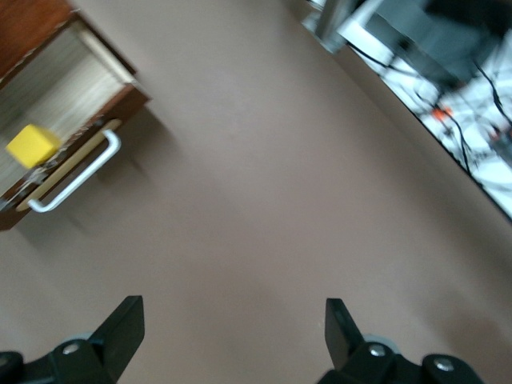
**Question:** how far left-right is the yellow block relative to the hand
Roughly is fine.
**Answer:** 12 inches to the left

